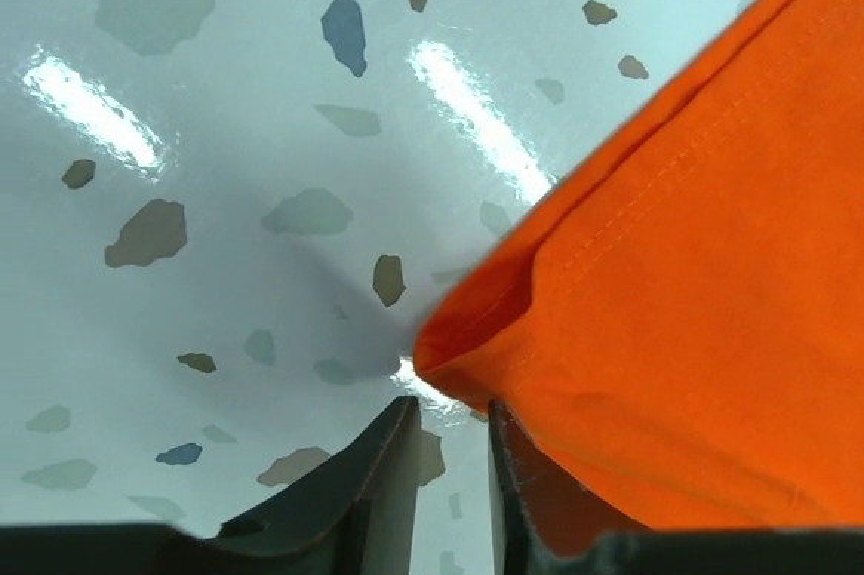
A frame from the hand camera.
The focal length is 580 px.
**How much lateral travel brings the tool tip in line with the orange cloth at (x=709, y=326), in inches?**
3.2 in to the right, approximately.

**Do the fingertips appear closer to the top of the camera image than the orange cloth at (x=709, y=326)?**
No.

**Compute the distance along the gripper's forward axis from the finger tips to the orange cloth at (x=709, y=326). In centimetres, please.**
3.9 cm ahead.

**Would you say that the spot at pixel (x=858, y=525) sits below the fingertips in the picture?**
Yes.

